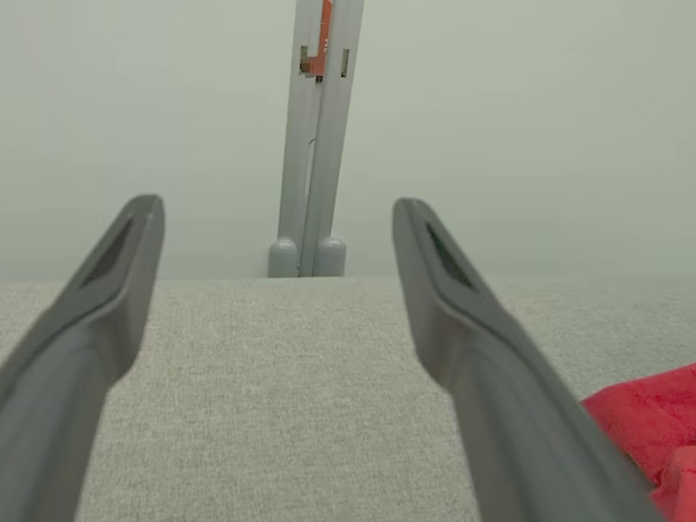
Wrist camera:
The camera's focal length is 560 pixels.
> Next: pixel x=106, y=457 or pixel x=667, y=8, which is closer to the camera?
Pixel x=106, y=457
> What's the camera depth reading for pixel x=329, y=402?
Approx. 32.8 cm
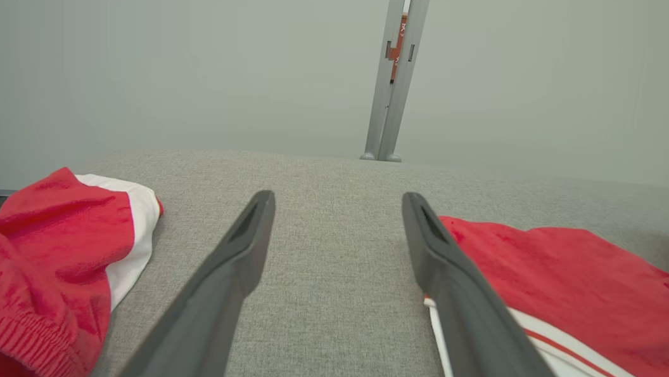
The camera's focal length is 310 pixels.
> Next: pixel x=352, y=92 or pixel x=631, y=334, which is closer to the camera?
Pixel x=631, y=334
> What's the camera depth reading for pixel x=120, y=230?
Approx. 22.4 cm
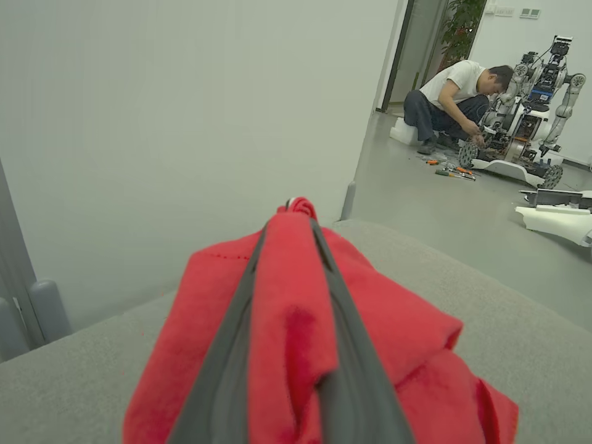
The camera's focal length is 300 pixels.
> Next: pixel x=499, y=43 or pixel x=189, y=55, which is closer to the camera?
Pixel x=189, y=55
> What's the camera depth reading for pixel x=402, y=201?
Approx. 203.9 cm
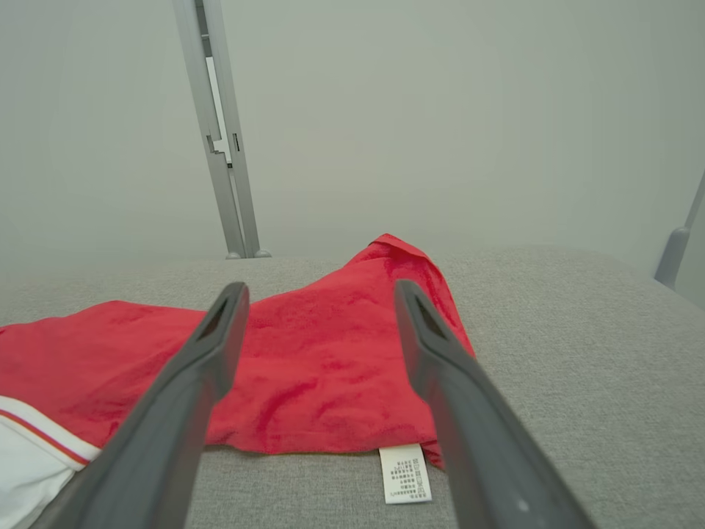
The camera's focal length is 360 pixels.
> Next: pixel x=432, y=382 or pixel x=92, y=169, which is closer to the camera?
Pixel x=432, y=382
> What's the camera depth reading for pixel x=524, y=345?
Approx. 32.1 cm
